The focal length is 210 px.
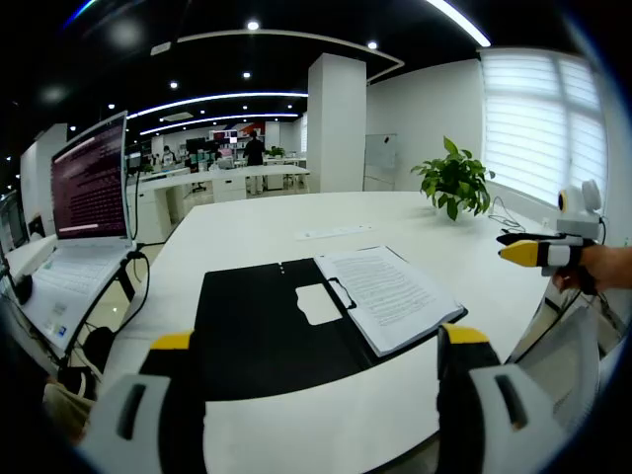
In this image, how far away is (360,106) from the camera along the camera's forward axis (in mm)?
2636

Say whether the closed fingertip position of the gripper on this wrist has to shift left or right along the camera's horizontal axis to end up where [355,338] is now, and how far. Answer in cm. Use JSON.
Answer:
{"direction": "right", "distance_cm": 5.5}

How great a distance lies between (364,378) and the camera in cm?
22.3

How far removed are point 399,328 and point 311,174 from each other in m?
3.06

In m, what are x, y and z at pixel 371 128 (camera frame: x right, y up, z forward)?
(1.065, 2.148, 3.658)

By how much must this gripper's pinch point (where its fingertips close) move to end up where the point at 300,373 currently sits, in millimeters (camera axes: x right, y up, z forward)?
(-27, -124, 117)

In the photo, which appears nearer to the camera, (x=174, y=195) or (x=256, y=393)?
(x=256, y=393)

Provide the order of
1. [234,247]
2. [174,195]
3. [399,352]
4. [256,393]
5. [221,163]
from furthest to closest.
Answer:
[221,163]
[174,195]
[234,247]
[399,352]
[256,393]

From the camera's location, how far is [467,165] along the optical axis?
0.73 metres

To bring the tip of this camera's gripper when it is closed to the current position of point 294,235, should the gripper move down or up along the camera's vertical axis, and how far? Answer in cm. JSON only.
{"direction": "up", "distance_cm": 6.2}

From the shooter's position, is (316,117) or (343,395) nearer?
(343,395)

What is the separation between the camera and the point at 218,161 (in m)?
3.53

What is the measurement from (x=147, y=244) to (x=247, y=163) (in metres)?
2.92

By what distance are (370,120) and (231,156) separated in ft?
10.54

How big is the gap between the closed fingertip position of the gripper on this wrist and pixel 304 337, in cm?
20.3

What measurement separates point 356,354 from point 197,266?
0.42 meters

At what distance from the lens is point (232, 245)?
1.897ft

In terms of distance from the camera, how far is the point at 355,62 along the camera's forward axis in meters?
2.31

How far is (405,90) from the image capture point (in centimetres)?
264.0

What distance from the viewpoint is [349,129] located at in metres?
2.75

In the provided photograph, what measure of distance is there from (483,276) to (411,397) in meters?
0.41

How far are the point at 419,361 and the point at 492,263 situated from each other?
1.557 ft

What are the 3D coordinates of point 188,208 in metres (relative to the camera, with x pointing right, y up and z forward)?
(-2.554, 0.543, 3.479)

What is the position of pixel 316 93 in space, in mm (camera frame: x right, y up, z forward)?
(-28, 2140, 2576)

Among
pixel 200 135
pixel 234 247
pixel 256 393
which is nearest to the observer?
pixel 256 393

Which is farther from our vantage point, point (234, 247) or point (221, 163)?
point (221, 163)

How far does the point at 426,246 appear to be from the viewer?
1.930ft
